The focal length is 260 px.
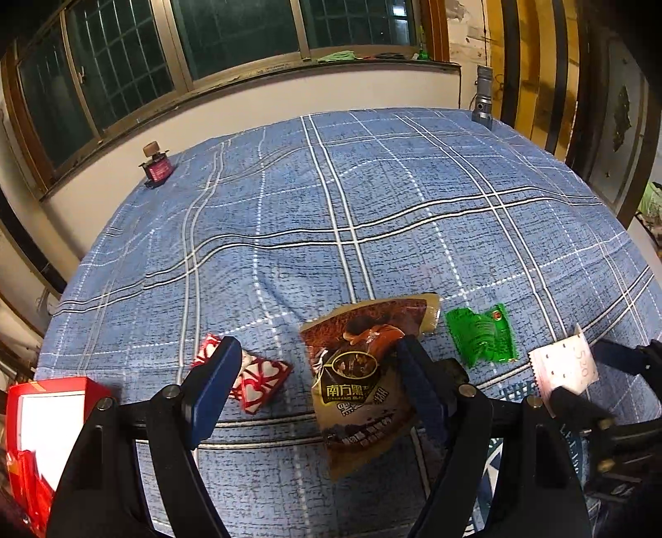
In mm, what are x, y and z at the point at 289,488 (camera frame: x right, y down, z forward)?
(-17, 127, 108)

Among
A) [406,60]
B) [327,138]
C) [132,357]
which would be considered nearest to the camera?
[132,357]

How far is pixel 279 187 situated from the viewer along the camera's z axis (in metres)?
0.271

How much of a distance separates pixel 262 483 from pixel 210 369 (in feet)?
0.311

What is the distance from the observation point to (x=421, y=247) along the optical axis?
0.199m

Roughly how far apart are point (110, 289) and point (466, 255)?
39.1cm

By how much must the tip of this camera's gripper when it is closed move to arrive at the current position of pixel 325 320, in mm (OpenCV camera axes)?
(4, -7, 13)

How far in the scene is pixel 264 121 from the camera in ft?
3.412

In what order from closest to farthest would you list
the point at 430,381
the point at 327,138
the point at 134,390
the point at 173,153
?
the point at 430,381, the point at 134,390, the point at 327,138, the point at 173,153

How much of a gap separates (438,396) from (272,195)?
248mm

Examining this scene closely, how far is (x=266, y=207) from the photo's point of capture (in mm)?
252

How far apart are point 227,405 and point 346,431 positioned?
0.288 feet

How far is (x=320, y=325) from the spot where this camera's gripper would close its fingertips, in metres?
0.013

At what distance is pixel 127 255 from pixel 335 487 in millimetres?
351

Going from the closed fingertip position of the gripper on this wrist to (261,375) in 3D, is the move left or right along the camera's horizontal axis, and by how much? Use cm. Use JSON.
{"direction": "left", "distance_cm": 3.5}

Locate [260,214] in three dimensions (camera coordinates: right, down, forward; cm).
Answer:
(-5.7, -5.7, 24.5)

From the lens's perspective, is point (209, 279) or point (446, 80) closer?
point (209, 279)

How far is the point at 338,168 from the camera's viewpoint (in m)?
0.264

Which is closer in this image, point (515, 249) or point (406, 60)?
point (515, 249)

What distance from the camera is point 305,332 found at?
14.5 cm

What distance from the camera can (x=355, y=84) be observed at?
0.945m

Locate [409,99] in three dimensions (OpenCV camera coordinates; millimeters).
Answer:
(452, -858, 1004)

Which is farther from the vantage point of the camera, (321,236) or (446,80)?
(446,80)

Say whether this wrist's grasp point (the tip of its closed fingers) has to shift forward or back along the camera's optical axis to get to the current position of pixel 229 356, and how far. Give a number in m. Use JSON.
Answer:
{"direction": "back", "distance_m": 0.032}

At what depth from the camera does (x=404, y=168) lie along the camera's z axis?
0.771 ft

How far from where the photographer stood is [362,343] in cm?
12.2

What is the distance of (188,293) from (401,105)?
128.7 cm
